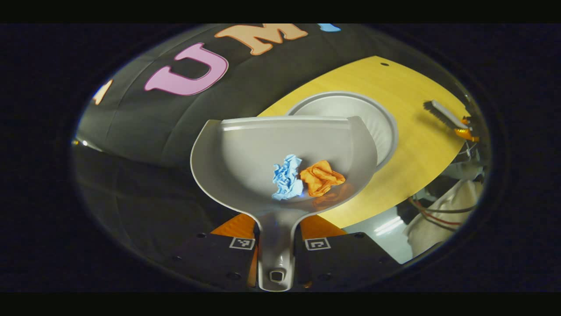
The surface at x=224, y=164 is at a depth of 162 millimeters.
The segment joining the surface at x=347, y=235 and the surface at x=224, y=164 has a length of 154 millimeters.
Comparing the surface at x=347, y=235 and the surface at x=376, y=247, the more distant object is the surface at x=347, y=235.
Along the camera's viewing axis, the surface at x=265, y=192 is 148 millimeters out.
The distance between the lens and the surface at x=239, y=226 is 94 millimeters.
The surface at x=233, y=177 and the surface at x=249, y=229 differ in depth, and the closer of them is the surface at x=249, y=229.
